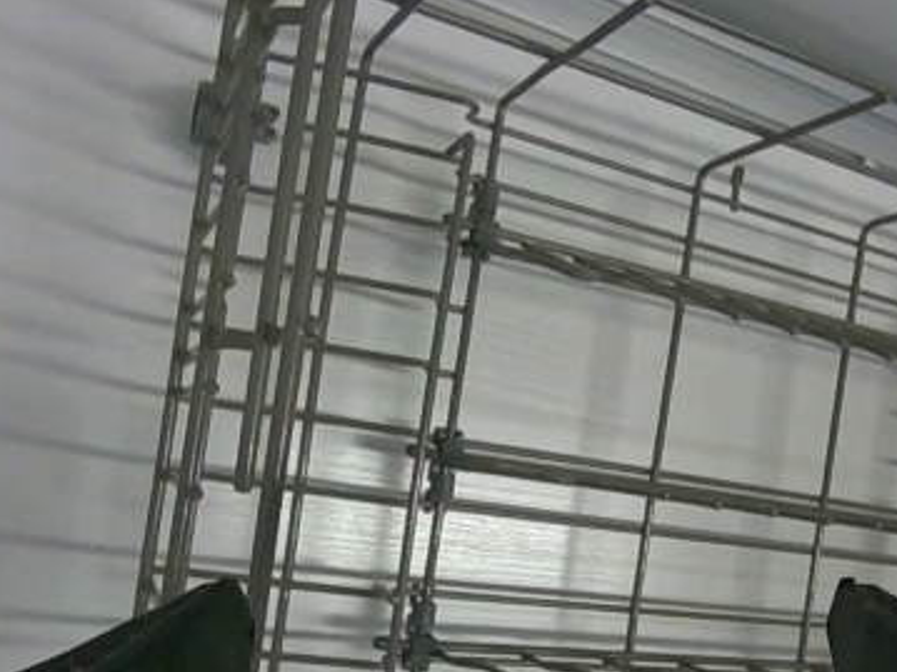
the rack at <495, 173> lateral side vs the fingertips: left
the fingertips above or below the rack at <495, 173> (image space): below
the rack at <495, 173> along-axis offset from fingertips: 335 mm
